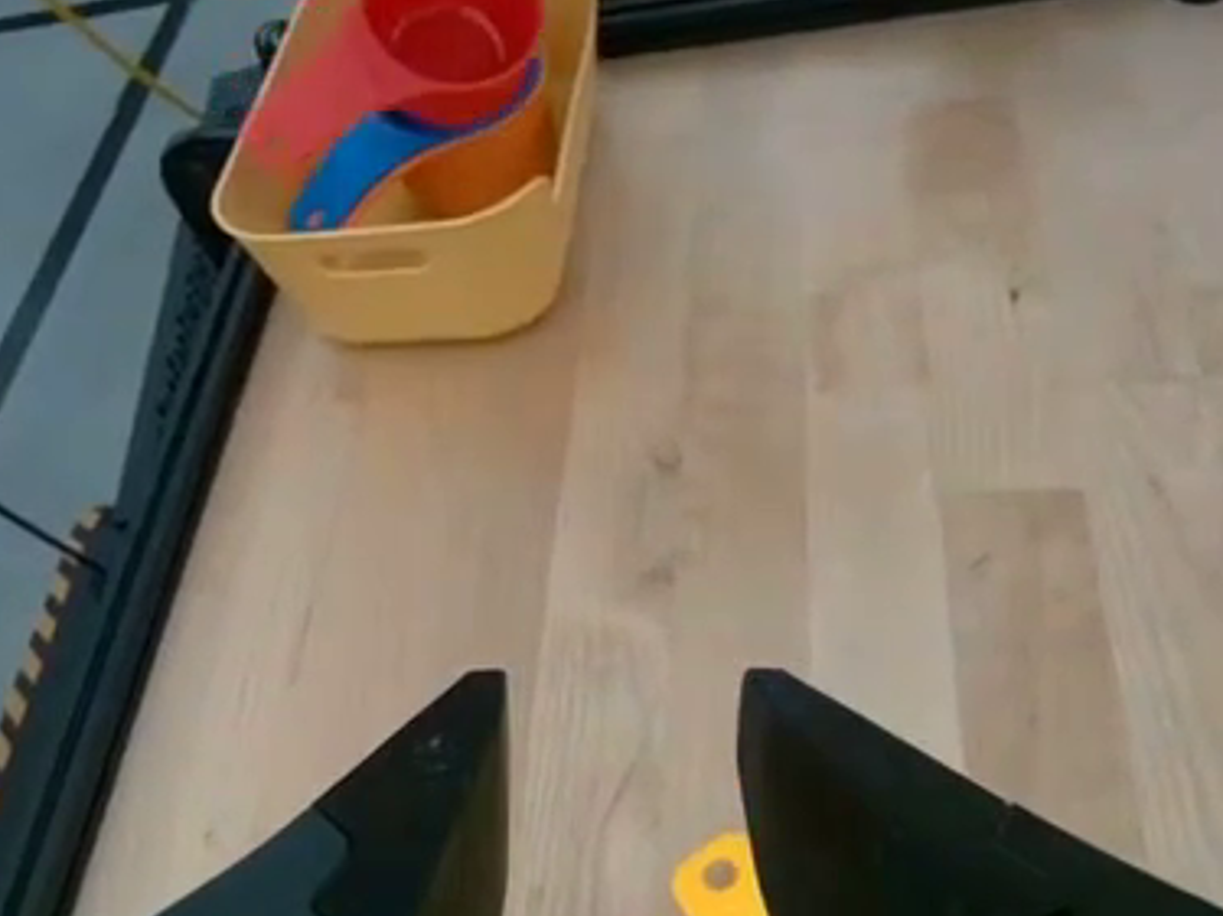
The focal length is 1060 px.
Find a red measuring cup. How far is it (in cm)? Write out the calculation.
Location: (428, 53)
Edges: (275, 78), (543, 8)
Span in the image = sqrt((543 - 275)^2 + (78 - 8)^2) = 277 px
Actual span ≈ 12.6 cm
Depth = focal length * actual span / span in the image = 1060 * 12.6 / 277 = 48.2 cm
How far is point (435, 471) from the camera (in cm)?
43.6
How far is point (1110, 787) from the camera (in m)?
0.312
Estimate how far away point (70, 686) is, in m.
0.400
